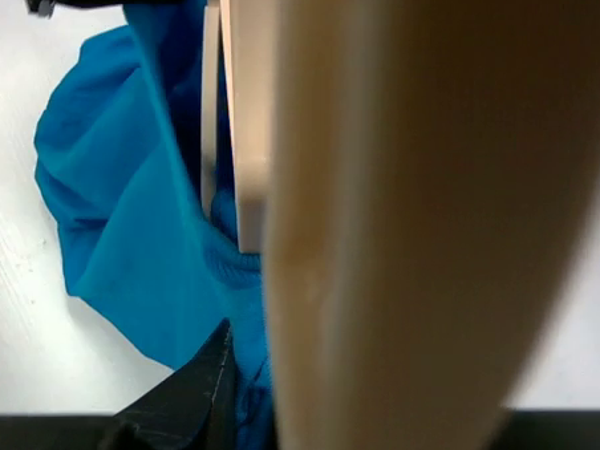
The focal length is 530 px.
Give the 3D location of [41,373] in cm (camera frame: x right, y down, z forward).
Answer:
(-20.7, 11.9, 39.6)

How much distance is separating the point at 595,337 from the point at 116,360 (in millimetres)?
429

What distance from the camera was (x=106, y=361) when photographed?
40.8 cm

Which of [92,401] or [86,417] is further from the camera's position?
[92,401]

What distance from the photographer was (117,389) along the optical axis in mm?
406

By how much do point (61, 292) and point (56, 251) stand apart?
0.113 ft

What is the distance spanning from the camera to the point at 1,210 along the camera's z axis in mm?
413

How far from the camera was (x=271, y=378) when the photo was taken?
7.5 centimetres

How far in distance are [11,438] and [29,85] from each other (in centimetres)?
47.7

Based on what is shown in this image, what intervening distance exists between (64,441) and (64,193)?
0.372m

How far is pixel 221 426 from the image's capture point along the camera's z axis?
0.082m

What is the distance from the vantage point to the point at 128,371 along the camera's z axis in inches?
16.14

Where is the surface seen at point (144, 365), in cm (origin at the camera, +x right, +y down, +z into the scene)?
(-12.8, 11.5, 41.3)

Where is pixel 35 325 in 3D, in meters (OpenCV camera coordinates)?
(-0.214, 0.081, 0.402)

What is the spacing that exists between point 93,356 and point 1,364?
7.2cm

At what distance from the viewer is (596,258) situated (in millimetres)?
510

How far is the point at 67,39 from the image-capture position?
17.68 inches

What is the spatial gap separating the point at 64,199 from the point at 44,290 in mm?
91

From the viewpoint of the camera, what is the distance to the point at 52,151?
1.178 feet
